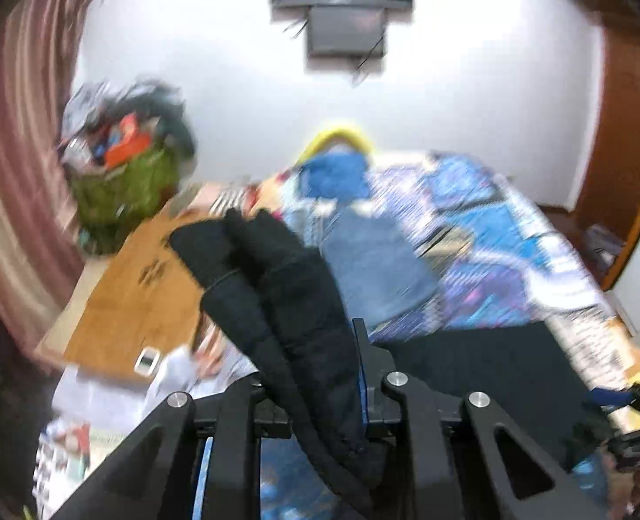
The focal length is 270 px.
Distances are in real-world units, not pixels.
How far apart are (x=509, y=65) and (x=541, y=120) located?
0.493 metres

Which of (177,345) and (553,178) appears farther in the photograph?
(553,178)

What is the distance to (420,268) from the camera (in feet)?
1.586

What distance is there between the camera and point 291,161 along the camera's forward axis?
4.867ft

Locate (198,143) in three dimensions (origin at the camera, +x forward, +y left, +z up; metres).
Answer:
(1.365, 0.714, 0.679)

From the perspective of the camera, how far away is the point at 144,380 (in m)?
0.335

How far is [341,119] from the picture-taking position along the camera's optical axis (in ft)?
4.386

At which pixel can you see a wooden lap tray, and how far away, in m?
(143,279), 0.519 m

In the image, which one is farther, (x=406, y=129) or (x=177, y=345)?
(x=406, y=129)

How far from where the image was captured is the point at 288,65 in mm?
1134

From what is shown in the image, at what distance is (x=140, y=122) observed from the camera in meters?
1.024

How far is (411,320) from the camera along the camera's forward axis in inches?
14.35

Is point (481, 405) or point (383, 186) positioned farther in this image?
point (383, 186)

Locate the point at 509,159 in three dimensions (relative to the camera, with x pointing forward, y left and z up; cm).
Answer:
(145.4, -131.6, 70.6)

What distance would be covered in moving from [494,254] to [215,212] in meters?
0.764

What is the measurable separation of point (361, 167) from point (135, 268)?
0.667 m

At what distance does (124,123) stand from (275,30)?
0.887 m

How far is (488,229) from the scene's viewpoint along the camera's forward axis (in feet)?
1.581
